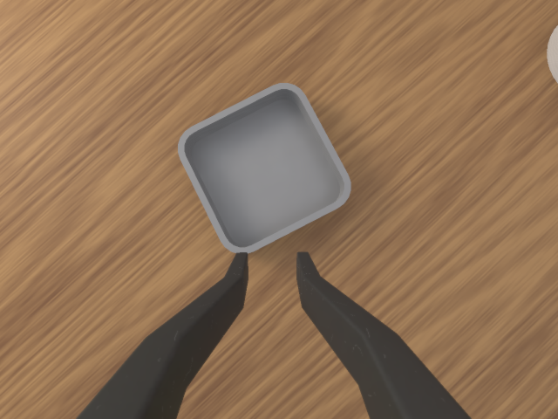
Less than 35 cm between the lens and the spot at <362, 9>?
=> Yes
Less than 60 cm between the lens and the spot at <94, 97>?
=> Yes
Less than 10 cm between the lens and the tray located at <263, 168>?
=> No
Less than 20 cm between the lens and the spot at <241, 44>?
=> No
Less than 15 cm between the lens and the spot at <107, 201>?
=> No
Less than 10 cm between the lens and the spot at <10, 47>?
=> No
